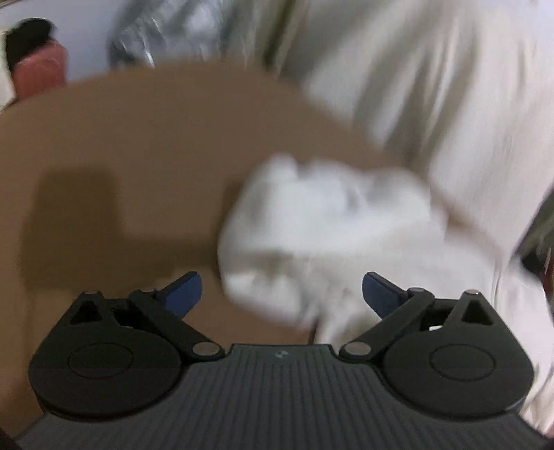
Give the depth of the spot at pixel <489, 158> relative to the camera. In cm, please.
46.0

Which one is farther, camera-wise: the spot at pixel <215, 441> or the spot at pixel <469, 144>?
spot at pixel <469, 144>

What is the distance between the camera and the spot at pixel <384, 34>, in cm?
49.9

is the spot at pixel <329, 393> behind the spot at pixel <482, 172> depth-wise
no

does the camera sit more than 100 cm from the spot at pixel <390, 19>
no

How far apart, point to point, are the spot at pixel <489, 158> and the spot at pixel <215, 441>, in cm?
69.6

